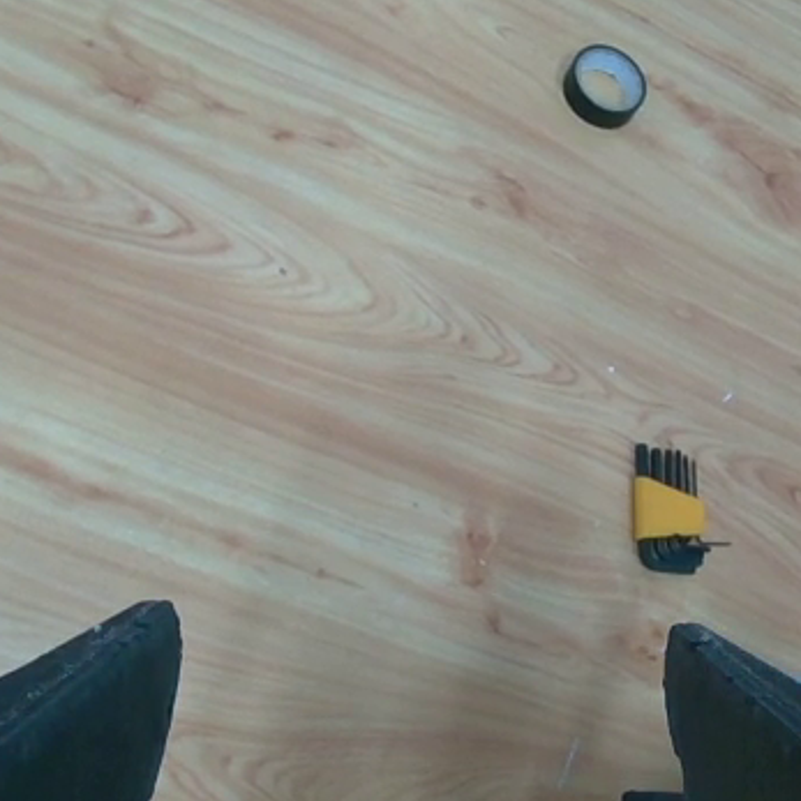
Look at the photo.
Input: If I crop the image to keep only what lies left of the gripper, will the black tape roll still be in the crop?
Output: no
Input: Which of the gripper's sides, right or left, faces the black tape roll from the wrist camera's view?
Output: right
